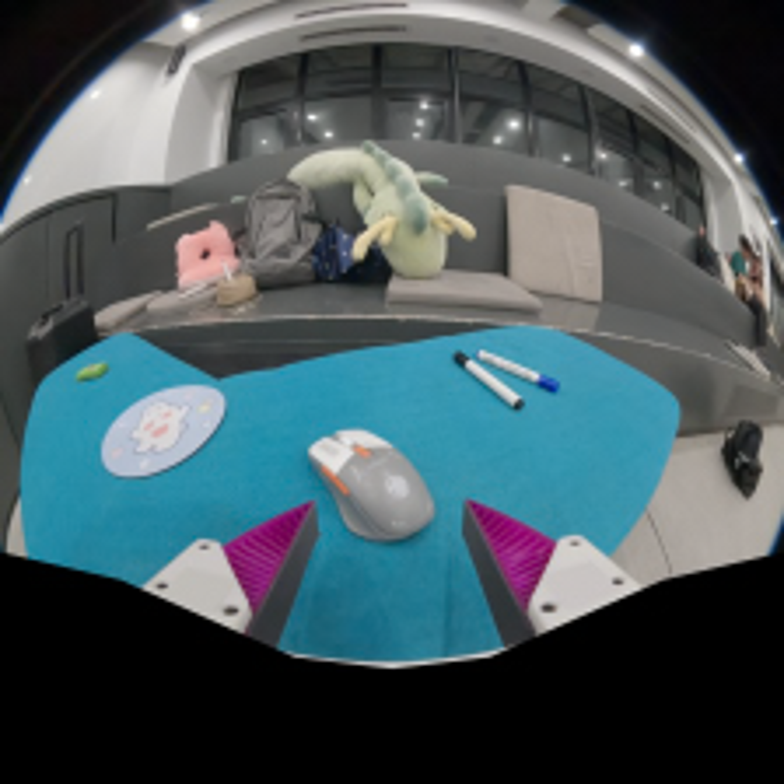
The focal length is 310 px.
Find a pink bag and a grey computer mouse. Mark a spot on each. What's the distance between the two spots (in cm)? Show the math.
Pink bag: pixel (208, 257), depth ≈ 109.7 cm
Grey computer mouse: pixel (369, 481), depth ≈ 21.6 cm
Offset in the image plane ≈ 105.2 cm
Depth offset = 109.7 - 21.6 = 88.1 cm
Distance = sqrt(offset in the image plane^2 + depth offset^2) = sqrt(105.2^2 + 88.1^2) = 137.2 cm
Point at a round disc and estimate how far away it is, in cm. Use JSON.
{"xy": [162, 432], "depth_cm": 29.1}
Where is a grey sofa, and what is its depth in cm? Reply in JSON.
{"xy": [526, 246], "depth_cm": 106.0}
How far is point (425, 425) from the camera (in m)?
0.333
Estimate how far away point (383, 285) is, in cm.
107.5
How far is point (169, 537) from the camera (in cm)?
17.7
